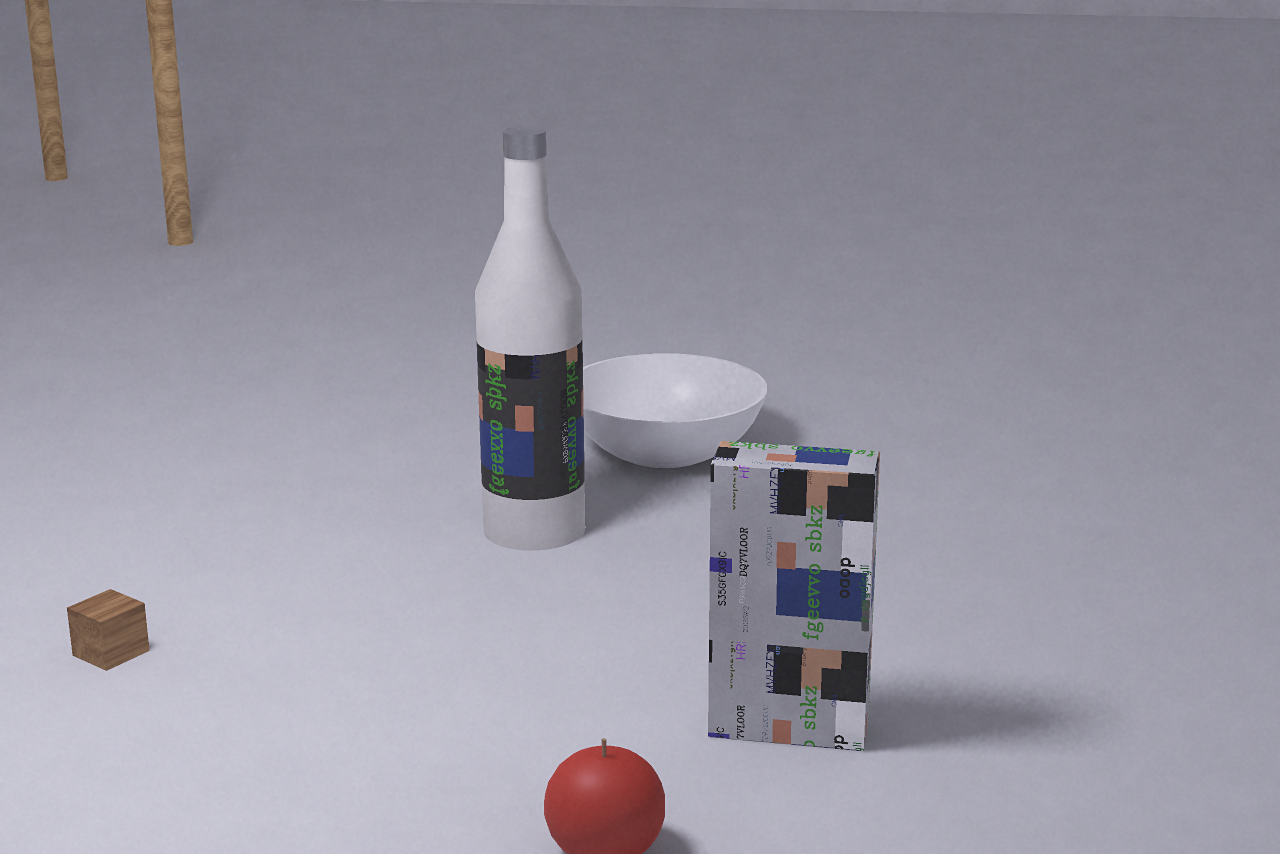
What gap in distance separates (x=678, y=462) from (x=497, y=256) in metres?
0.267

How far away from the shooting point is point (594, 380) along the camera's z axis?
64.23 inches

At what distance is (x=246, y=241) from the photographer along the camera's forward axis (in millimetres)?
2206

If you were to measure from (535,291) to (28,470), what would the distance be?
1.600 ft

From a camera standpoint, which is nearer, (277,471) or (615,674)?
(615,674)

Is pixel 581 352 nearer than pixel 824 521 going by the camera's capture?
No

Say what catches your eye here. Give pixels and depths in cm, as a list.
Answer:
- cube (108, 629): 124.4 cm
- bowl (669, 400): 165.2 cm

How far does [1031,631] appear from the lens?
129.7 cm

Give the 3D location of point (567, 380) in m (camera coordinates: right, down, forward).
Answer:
(-0.052, -0.033, 1.386)

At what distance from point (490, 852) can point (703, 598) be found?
33.5 cm

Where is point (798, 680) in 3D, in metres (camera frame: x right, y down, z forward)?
(0.093, 0.149, 1.143)

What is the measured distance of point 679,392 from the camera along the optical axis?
165.3 cm

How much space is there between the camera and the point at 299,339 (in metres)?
1.877

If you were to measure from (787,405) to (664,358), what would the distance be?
0.124 m

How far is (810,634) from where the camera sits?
3.712 feet

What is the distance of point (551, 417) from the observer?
1.387 meters

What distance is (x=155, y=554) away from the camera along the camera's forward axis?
4.648 feet

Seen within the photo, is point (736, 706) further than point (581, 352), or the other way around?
point (581, 352)
